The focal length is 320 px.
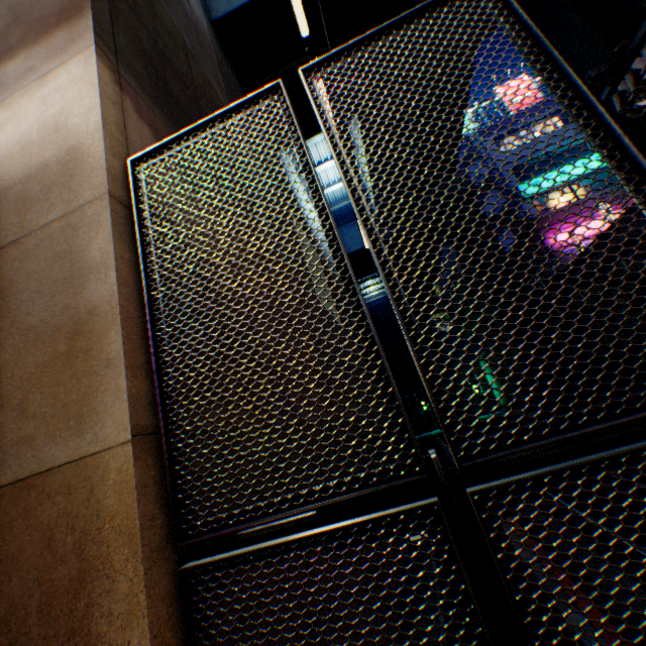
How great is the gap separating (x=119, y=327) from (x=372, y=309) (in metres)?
38.1

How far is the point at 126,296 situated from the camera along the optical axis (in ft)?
6.05

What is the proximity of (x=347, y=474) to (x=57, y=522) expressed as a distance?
400 centimetres

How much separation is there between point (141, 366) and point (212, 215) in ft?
7.45

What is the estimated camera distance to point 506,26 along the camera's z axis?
173cm

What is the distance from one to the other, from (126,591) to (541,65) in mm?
3116

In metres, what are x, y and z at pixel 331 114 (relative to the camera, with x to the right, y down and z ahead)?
(0.11, -2.63, 4.07)

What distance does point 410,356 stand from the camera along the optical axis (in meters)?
59.3

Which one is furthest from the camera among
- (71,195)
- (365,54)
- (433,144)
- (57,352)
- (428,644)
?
(433,144)

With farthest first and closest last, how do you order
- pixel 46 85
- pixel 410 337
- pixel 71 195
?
pixel 46 85 → pixel 71 195 → pixel 410 337

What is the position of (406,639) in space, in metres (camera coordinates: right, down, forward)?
(1.12, 4.25, 4.34)

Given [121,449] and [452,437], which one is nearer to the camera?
[452,437]

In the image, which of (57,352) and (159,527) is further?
(57,352)

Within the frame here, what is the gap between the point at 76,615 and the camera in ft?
4.56

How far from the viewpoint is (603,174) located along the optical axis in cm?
2341

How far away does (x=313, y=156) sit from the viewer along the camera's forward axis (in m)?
15.8

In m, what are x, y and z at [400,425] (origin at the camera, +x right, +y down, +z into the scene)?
(0.33, 0.43, 1.37)

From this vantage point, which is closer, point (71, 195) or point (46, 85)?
point (71, 195)

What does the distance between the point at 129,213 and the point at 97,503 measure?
1.71 meters

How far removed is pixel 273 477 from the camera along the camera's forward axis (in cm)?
269

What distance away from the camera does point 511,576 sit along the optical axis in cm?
116

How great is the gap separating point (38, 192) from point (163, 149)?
2.97ft

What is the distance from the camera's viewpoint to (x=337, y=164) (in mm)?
1748
